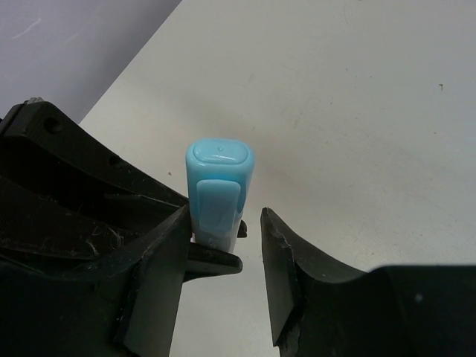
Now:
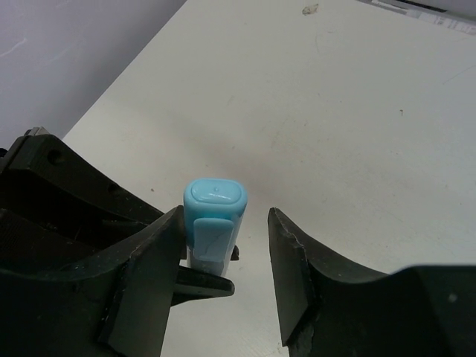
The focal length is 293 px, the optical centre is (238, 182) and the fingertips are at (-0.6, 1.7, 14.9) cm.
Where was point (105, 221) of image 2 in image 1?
[107, 195]
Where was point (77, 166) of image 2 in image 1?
[76, 136]
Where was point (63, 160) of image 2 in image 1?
[61, 128]
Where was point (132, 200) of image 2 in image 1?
[135, 173]
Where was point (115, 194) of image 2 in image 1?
[117, 166]
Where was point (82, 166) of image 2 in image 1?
[81, 136]
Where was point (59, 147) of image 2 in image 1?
[57, 115]
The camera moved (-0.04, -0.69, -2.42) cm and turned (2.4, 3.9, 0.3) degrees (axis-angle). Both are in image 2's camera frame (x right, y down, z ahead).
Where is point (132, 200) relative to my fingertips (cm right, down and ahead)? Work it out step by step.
In image 1: (135, 173)
Lens distortion: small
Without the rotation = (135, 173) rotated by (-2.4, -3.9, -0.3) degrees = (112, 186)
Parallax in x = 112 − 132 = -20 px
Pixels from centre = 112 − 238 = -126 px
Depth = (focal length × move right − pixels from centre × move ahead) ÷ parallax = (293 × (-0.04) − (-126) × (-2.42)) ÷ (-20) = (-11.72 − 304.92) ÷ (-20) = -316.64 ÷ (-20) = 15.8 cm
Right of the camera = (x − centre x) × depth ÷ focal length = (132 − 238) × 15.8 ÷ 293 = -5.7 cm
Down from the camera = (y − centre y) × depth ÷ focal length = (200 − 182) × 15.8 ÷ 293 = 1.0 cm
From the fingertips = (right, down, depth) − fingertips = (-5.7, 1.0, 15.8) − (-0.6, 1.7, 14.9) = (-5.1, -0.7, 0.9) cm
Between the fingers? no
